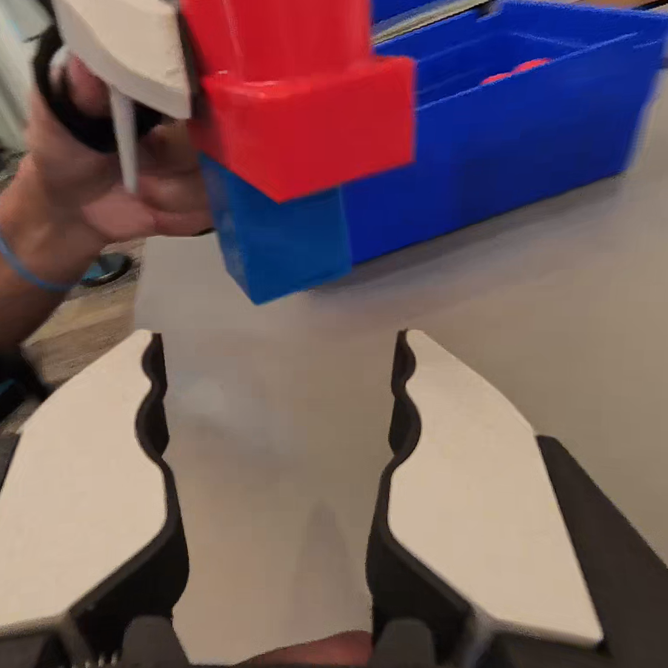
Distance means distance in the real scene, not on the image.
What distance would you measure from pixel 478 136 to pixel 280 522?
287 millimetres

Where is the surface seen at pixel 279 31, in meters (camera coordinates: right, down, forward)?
(-0.010, -0.052, 0.088)

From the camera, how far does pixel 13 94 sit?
409.0 centimetres

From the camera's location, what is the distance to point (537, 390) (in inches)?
10.60

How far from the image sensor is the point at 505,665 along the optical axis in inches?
2.31

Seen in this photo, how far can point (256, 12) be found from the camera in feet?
0.287

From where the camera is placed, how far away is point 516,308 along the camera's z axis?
1.063ft

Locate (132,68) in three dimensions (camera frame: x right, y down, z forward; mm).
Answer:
(-46, -59, 111)

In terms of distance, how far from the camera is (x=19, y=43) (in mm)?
4179

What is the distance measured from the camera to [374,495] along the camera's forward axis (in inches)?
9.31

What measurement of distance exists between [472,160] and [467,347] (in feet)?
0.479

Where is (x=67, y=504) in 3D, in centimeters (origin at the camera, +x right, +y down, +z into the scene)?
(-4.1, 2.7, 7.0)

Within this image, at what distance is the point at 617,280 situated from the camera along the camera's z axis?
326 mm

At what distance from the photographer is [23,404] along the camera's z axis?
4.909ft
